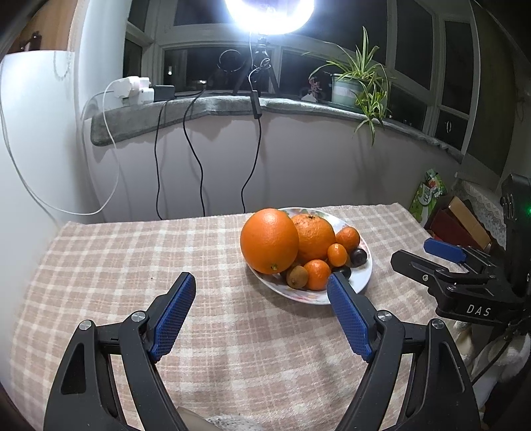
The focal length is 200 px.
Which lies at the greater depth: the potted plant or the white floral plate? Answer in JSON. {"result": "potted plant"}
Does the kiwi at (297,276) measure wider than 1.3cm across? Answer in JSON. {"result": true}
